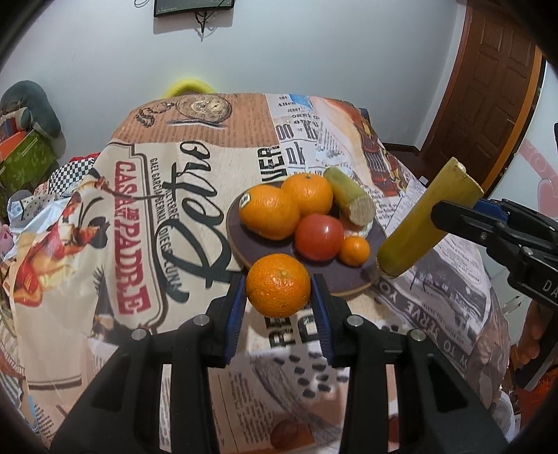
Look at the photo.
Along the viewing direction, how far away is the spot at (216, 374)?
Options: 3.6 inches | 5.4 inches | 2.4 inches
5.4 inches
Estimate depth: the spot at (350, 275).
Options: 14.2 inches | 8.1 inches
8.1 inches
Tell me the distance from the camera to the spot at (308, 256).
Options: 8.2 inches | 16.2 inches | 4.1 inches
8.2 inches
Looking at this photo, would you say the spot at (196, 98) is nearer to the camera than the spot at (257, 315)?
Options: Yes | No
No
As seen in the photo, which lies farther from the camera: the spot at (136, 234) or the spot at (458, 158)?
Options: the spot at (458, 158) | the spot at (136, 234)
the spot at (458, 158)
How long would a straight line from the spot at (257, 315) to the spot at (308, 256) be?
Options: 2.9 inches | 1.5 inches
2.9 inches
